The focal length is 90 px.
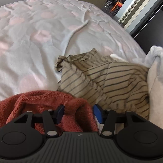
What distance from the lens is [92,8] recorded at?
2.032 ft

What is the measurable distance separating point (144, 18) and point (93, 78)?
1.628 m

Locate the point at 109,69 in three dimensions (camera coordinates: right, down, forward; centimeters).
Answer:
(5.5, -2.4, 18.1)

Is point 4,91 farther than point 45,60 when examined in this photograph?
No

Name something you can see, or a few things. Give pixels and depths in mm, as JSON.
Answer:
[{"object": "beige striped garment", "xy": [110, 81], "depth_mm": 165}, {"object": "pale quilted bed cover", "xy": [29, 50], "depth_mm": 229}, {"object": "red fleece garment", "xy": [35, 100], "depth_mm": 143}]

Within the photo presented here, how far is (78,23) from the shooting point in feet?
1.245

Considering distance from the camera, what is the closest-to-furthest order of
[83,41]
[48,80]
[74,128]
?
[74,128] → [48,80] → [83,41]

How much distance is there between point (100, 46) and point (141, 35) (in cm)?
142.5

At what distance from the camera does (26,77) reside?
0.195 meters

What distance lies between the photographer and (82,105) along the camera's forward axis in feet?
0.455

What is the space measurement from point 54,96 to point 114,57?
219 millimetres

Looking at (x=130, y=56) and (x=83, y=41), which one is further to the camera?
(x=130, y=56)

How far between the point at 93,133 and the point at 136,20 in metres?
1.716

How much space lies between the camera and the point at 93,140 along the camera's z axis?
0.053 meters

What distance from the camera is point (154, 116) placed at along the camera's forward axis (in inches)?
4.65

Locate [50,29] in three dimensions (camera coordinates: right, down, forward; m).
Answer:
(-0.114, -0.191, 0.297)

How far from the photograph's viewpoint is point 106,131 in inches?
2.43

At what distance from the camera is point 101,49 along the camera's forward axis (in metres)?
0.338
